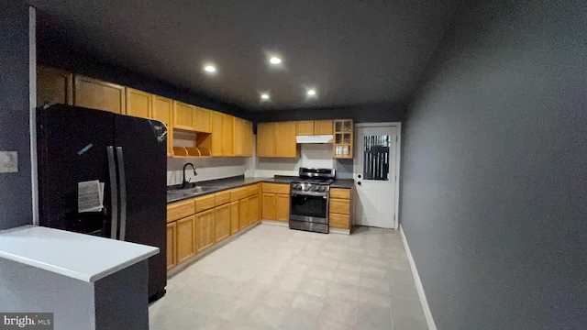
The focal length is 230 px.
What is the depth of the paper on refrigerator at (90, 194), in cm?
178.2
